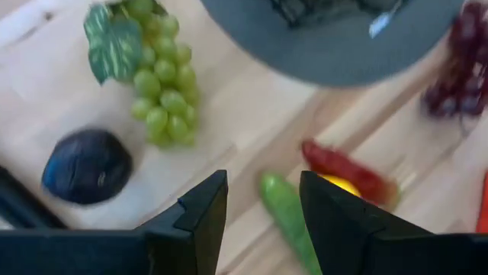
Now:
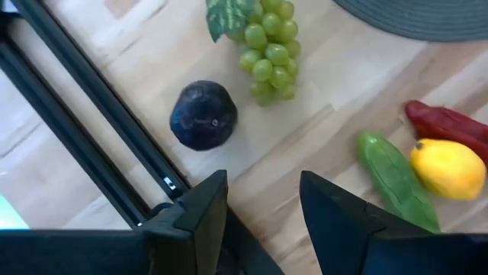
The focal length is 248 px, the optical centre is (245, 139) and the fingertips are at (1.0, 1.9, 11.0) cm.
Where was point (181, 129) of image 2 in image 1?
[58, 185]
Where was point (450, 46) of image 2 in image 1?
[336, 89]
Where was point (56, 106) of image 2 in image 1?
out of view
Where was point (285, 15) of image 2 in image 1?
[181, 59]
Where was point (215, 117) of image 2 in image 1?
[102, 170]
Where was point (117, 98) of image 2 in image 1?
out of view
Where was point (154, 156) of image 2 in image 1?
[28, 215]
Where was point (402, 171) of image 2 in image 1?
[297, 213]
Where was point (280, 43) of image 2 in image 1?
[177, 88]
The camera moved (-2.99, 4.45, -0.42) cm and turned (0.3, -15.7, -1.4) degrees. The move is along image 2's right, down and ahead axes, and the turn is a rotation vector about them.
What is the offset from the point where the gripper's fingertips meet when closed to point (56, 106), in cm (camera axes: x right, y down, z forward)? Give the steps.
Match in image 1: out of view, so can't triangulate
Depth ≈ 25.8 cm
Right of the camera ≈ -20.0 cm
Down from the camera ≈ -3.5 cm
From the fingertips = (right, down, depth) − fingertips = (-20.0, -3.5, 25.8) − (1.0, 1.9, 11.0) = (-21.0, -5.4, 14.8) cm
If I closed now, would that point be between the fingertips? no
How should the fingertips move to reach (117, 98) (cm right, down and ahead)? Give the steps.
Match in image 1: out of view, so can't triangulate
Depth ≈ 26.3 cm
Right of the camera ≈ -13.8 cm
Down from the camera ≈ -4.5 cm
From the fingertips = (right, down, depth) − fingertips = (-13.8, -4.5, 26.3) − (1.0, 1.9, 11.0) = (-14.8, -6.4, 15.3) cm
If I closed now, would that point be between the fingertips? no
